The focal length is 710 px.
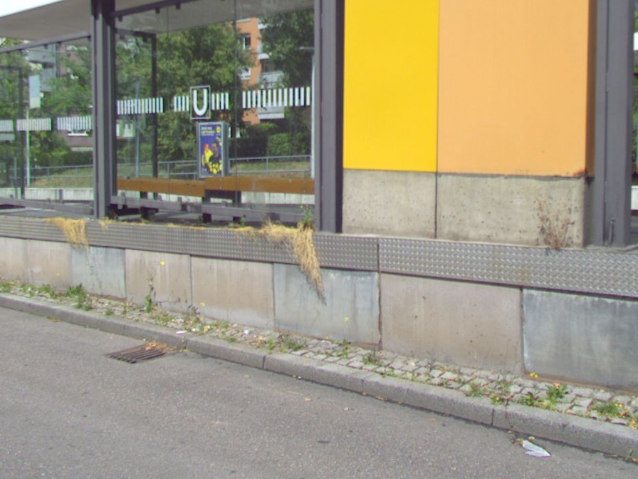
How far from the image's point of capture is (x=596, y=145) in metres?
4.30

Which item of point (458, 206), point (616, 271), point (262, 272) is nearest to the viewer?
point (616, 271)

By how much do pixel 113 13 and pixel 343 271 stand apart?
170 inches

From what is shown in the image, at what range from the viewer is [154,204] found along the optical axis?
765 centimetres

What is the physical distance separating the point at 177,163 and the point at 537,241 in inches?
1397

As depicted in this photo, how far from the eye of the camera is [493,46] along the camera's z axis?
15.4 feet

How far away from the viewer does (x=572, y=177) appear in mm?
4407

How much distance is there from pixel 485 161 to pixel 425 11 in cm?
117

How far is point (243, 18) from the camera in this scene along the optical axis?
31.4 feet

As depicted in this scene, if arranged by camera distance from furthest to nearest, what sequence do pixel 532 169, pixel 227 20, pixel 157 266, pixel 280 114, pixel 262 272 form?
pixel 280 114 > pixel 227 20 > pixel 157 266 > pixel 262 272 > pixel 532 169

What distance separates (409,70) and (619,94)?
154 cm

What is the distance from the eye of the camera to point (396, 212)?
211 inches

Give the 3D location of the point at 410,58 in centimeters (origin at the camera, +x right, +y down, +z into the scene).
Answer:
(68, -130, 514)

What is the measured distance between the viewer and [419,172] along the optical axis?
17.1 feet

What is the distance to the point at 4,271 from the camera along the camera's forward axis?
395 inches

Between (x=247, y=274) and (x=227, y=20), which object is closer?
(x=247, y=274)

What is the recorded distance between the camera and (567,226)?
4.45 meters

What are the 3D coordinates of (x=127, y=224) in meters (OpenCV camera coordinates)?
(-2.14, -0.17, 8.03)

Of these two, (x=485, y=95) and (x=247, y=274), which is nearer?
(x=485, y=95)

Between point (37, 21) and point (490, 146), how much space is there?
7.51m

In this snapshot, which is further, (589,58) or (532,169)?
(532,169)

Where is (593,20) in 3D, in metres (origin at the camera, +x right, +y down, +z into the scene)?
(1.68, -1.29, 4.19)

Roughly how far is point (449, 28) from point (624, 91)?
131 centimetres
